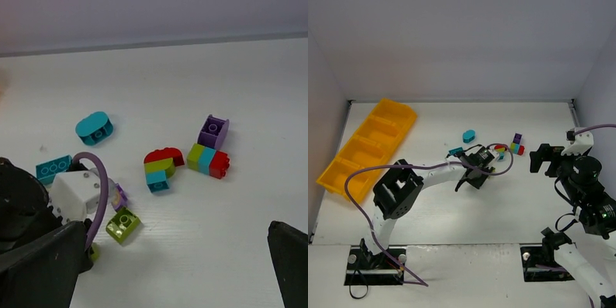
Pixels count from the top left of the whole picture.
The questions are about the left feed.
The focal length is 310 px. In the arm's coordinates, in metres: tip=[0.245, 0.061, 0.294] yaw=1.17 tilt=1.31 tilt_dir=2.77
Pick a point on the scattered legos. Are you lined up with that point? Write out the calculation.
Scattered legos: at (161, 167)
Going straight down, the gripper lands at: (208, 296)
Offset right in the image: about -0.062 m
Offset up in the image: about 0.188 m
Image right, in the arm's axes = (cos(yaw), sin(yaw)) = (cos(1.17), sin(1.17)) = (0.390, 0.921)
Image up, in the arm's axes = (-sin(yaw), cos(yaw)) = (-0.921, 0.390)
Move = offset right * image right + offset up * image up = -0.062 * (0.390, 0.921) + 0.188 * (-0.921, 0.390) = (-0.197, 0.016) m
Goal = tip + move = (0.245, 0.061) + (-0.197, 0.016) = (0.048, 0.077) m
Length of the move = sqrt((-0.197)^2 + 0.016^2) = 0.198 m
Lined up (within 0.02 m)? 0.198 >= 0.02, so no
